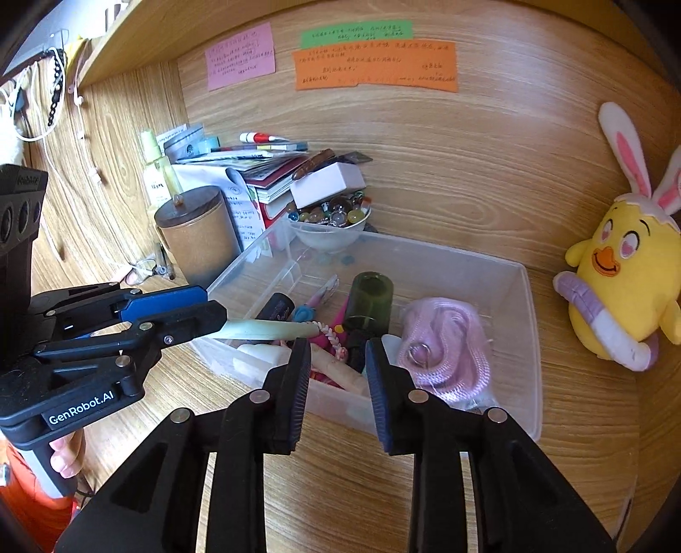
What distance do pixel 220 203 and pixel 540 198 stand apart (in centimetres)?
38.1

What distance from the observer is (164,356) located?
0.241 meters

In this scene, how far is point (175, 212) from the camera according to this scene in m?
0.243

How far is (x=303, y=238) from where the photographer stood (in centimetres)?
29.2

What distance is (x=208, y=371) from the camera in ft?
0.743

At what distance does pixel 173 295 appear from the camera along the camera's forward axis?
0.138 metres

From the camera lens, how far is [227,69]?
28.4cm

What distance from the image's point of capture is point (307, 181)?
0.959 feet

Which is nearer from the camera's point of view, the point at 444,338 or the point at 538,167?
the point at 444,338

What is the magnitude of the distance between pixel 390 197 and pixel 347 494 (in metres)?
0.334

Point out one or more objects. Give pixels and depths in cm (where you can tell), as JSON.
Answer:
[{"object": "braided pink-and-white cord", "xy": [330, 336]}, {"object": "pink rope", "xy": [447, 340]}, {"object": "beige tube", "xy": [341, 374], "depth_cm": 17.2}, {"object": "dark green bottle", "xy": [370, 298], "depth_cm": 22.5}]

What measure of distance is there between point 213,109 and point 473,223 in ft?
1.484

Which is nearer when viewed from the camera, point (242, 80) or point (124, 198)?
point (242, 80)

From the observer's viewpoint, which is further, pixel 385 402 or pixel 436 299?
pixel 436 299

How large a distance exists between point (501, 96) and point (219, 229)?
0.353 metres

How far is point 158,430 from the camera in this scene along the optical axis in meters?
0.056

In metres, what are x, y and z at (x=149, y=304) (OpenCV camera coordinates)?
(-0.110, 0.012, 0.127)

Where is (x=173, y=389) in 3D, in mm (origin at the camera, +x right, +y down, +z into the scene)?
(-162, 106, 211)
